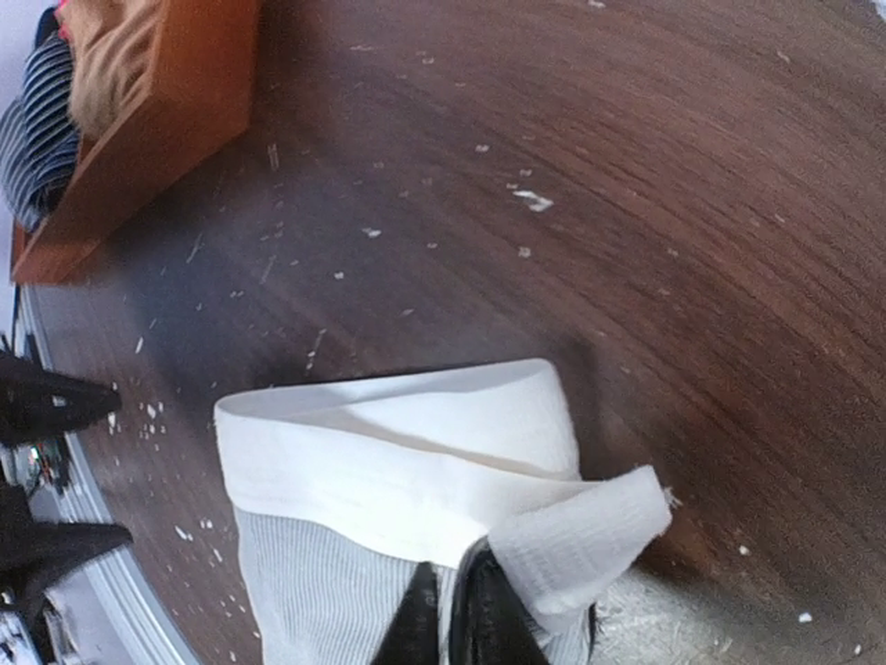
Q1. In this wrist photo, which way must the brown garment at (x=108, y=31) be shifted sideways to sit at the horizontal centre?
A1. right

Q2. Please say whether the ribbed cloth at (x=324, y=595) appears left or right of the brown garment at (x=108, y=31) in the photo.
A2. right

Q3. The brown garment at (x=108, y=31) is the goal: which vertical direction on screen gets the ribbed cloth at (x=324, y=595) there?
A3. up

